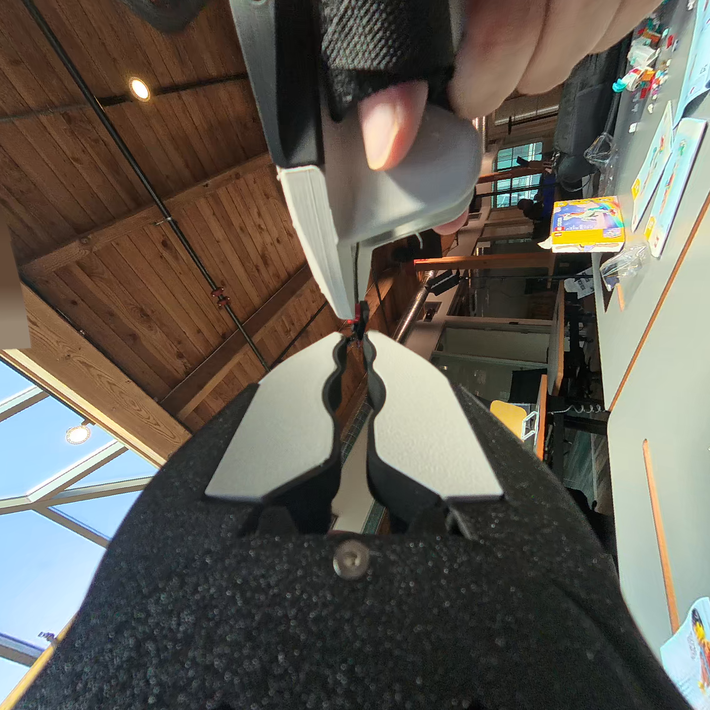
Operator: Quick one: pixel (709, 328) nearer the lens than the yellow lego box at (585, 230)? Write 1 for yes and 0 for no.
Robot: 1
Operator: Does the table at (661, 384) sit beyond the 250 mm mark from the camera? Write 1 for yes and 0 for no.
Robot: 1
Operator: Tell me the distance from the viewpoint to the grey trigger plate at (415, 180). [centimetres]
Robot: 9.0 cm
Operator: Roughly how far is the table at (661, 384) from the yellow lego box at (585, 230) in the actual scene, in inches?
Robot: 19.1 in
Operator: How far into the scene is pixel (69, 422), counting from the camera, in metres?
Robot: 2.648 m
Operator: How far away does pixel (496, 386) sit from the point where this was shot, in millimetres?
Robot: 4918 mm
